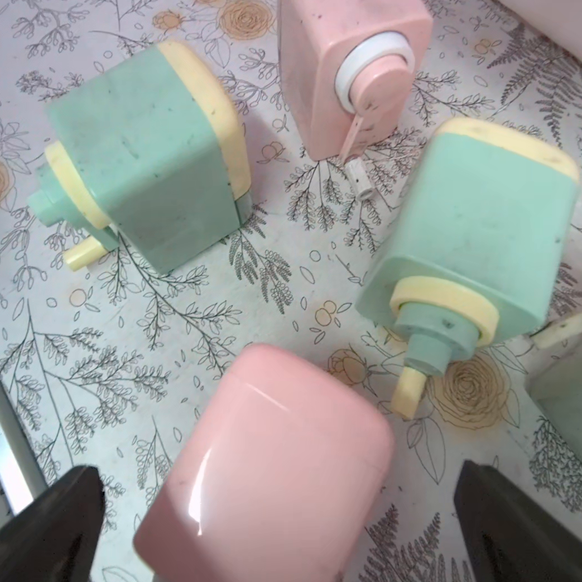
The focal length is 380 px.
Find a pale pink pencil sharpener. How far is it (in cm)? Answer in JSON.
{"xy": [248, 531], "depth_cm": 9.6}
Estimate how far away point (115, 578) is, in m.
0.158
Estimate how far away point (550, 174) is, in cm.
12.8
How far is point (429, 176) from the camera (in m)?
0.131
